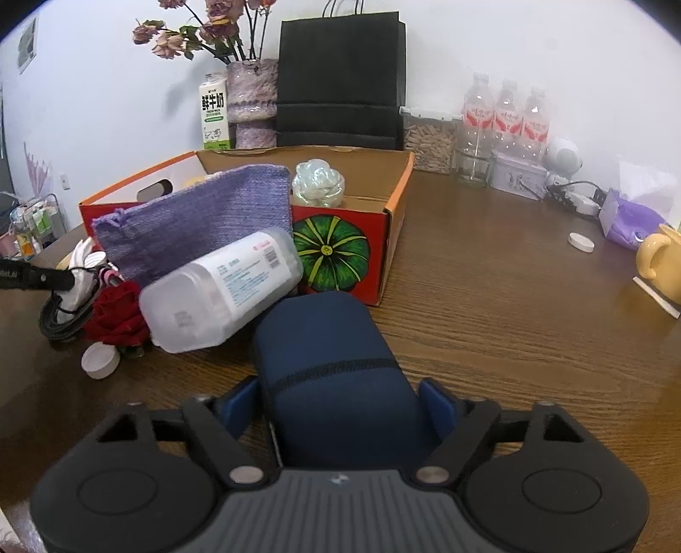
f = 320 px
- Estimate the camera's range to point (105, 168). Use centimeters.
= 94.0
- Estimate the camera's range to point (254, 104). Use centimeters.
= 56.1
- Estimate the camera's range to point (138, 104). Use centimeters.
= 73.5
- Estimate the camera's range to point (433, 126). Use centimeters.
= 50.0
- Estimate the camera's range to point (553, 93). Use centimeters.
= 43.7
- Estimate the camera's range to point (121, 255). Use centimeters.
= 18.7
